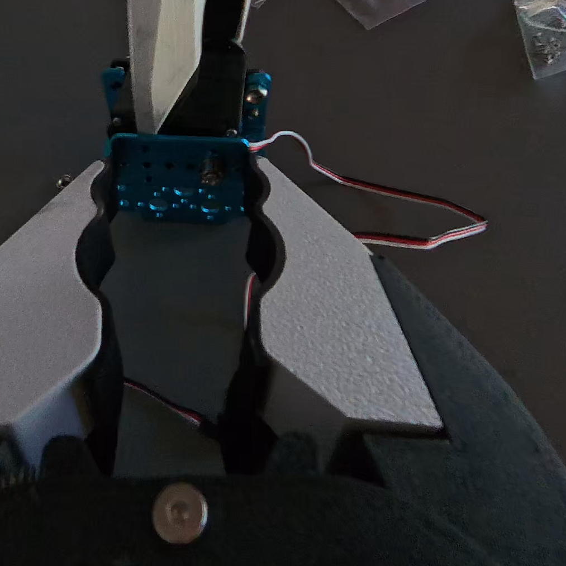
Q1. Estimate the distance from the camera to the surface at (84, 149).
A1. 18.5 centimetres.

Q2. What's the camera's distance to the surface at (348, 58)?
A2. 22.2 centimetres.

Q3. How far from the camera would you say the surface at (253, 197) is?
A3. 12.4 centimetres.

Q4. Based on this photo, what's the distance between the surface at (285, 399) and the blue bracket at (174, 185)?
A4. 8.9 centimetres.

Q5. Next: the blue bracket at (174, 185) or the surface at (285, 399), which is closer to the camera?
A5. The surface at (285, 399).

Q6. What's the as-the-crow-flies distance from the surface at (253, 197) to the surface at (84, 149)?
A6. 10.9 centimetres.

